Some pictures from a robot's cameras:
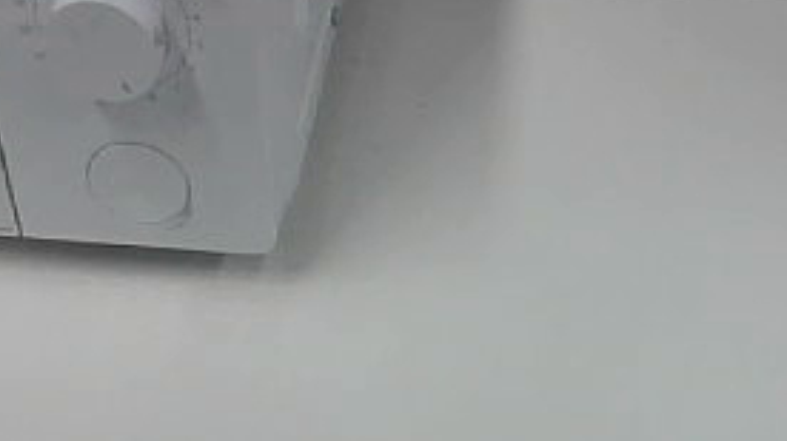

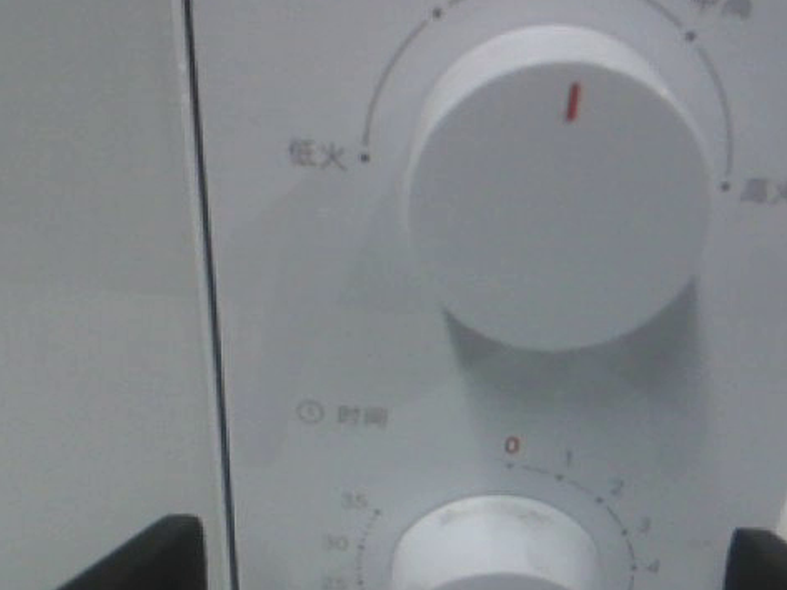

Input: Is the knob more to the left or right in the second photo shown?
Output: right
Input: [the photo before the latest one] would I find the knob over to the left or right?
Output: left
